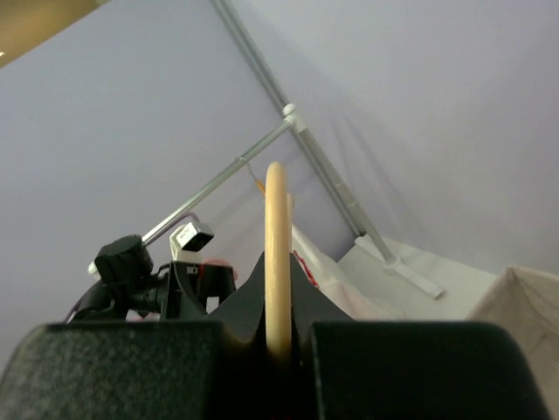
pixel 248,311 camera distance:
8.4 cm
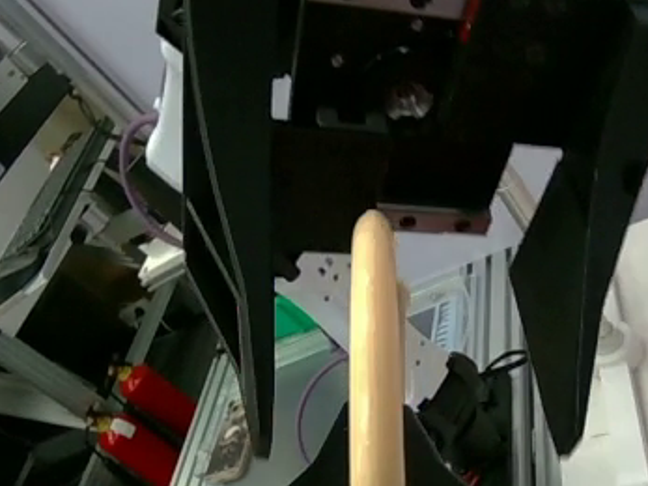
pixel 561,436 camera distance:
20.1 cm
